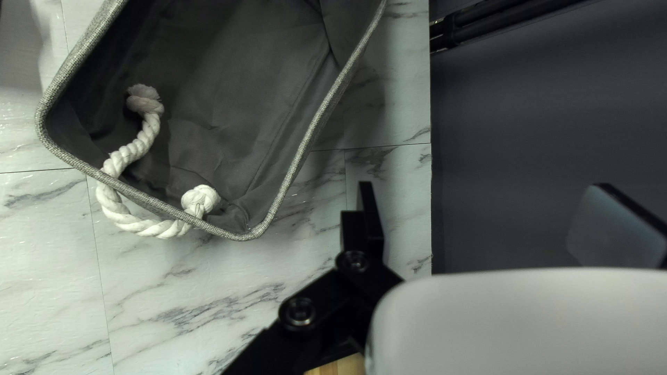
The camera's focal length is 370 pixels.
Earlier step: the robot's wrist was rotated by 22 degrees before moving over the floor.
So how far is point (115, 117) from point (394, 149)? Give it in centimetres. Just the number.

35.6

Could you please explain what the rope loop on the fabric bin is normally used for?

It is normally used as a handle for lifting or carrying the bin.

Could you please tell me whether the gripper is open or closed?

It is open.

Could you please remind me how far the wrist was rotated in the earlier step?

22 degrees.

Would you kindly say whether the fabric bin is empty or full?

It looks empty.

